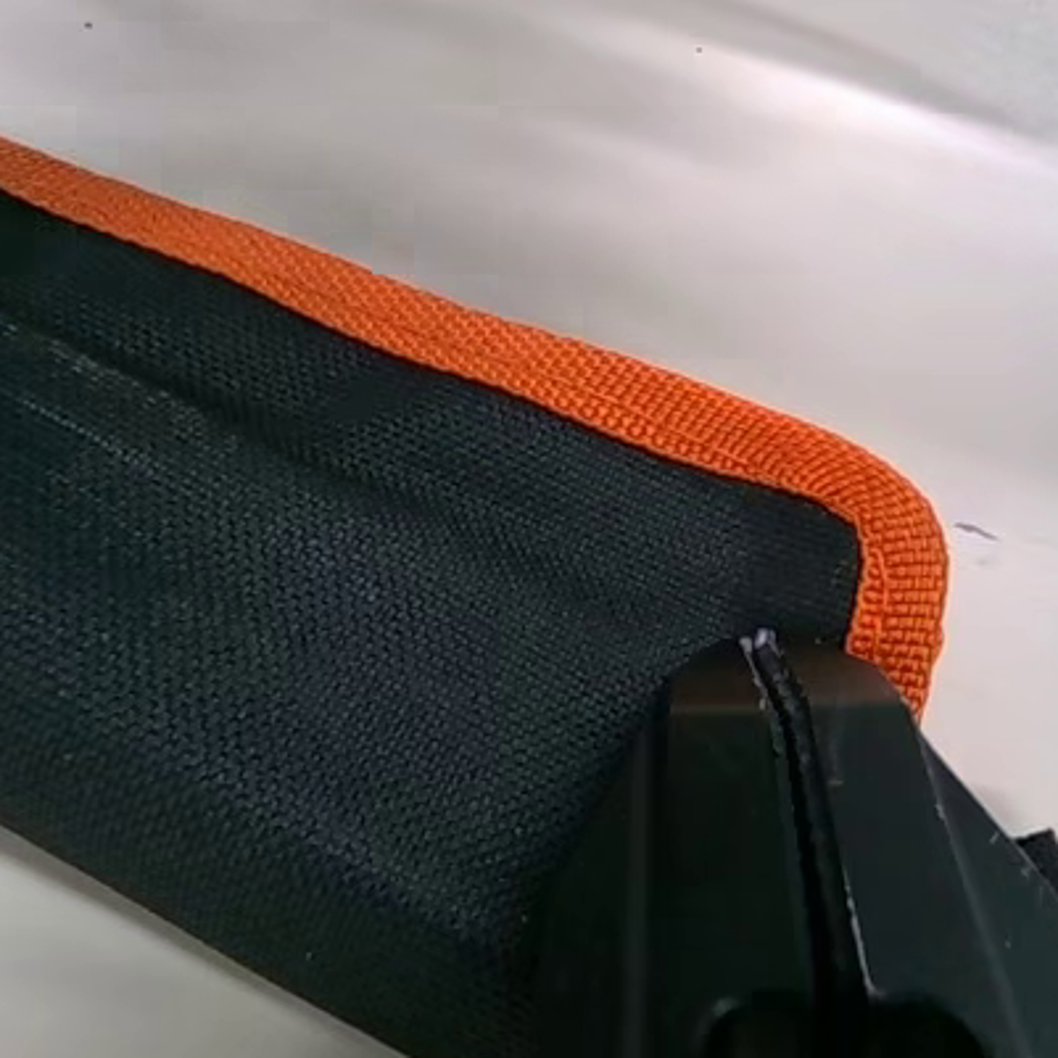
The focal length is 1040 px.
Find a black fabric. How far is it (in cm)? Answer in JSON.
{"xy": [259, 610], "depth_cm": 9.2}
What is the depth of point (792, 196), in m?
0.172
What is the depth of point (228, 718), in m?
0.087
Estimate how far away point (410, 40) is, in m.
0.175
